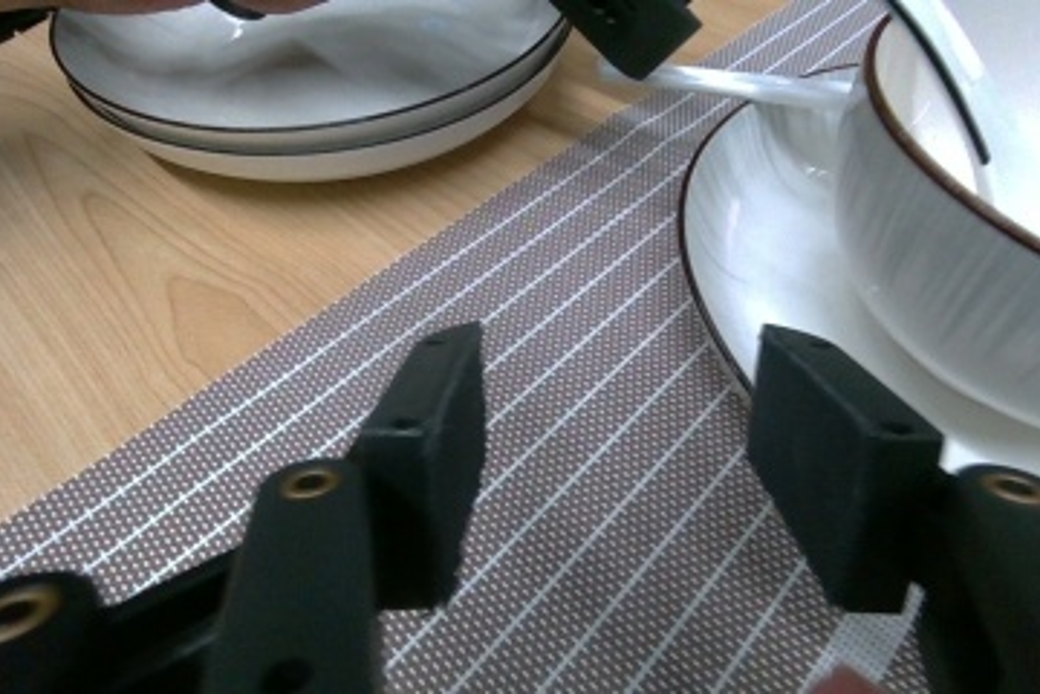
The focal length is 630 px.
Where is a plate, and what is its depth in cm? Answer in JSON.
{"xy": [764, 261], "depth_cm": 18.1}
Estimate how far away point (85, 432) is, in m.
0.16
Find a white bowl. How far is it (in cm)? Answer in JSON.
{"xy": [356, 70], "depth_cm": 24.6}
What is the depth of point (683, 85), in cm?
19.3
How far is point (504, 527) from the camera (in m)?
0.14
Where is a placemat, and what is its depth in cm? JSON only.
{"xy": [639, 588], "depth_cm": 13.5}
